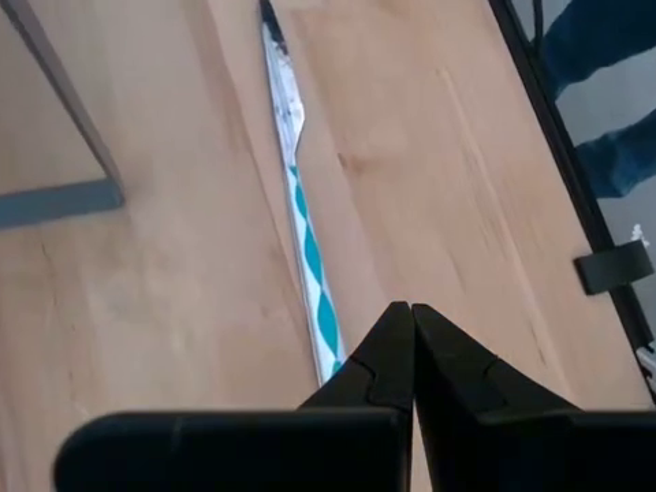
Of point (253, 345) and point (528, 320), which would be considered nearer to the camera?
point (253, 345)

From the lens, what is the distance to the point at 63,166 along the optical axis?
0.22 meters

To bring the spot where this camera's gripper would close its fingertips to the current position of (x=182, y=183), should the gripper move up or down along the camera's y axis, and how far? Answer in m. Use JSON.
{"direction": "up", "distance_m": 0.052}

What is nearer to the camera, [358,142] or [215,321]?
[215,321]

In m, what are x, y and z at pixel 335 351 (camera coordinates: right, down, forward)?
(0.004, 0.053, 0.220)

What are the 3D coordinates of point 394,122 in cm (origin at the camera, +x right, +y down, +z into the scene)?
(4.1, -7.6, 27.0)

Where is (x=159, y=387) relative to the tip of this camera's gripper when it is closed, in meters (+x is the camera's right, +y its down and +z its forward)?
(-0.097, 0.045, 0.101)

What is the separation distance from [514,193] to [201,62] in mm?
204

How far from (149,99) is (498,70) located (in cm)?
22.5

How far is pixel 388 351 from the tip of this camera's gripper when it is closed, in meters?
0.03

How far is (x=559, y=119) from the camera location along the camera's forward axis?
302mm

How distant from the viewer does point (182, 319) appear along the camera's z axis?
21.8 centimetres

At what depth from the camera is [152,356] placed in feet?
0.69

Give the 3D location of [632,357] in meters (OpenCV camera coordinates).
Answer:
(0.198, 0.073, 0.267)

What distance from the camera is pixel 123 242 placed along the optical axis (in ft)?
0.73

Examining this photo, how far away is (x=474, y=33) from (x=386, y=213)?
0.16m

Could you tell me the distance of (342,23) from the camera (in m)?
0.28

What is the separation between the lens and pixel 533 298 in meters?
0.26

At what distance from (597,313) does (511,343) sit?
0.07 metres

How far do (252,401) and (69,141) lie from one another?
154 mm

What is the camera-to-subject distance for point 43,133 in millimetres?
226

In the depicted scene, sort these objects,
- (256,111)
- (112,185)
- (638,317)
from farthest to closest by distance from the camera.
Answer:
(638,317), (256,111), (112,185)

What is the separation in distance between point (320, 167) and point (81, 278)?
0.426 ft

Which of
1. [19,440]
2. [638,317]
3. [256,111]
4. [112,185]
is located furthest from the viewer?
[638,317]

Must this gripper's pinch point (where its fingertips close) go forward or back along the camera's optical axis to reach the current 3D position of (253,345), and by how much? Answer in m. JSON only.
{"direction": "forward", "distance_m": 0.114}

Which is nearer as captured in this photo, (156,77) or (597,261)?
(156,77)

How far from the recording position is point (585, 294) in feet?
0.89
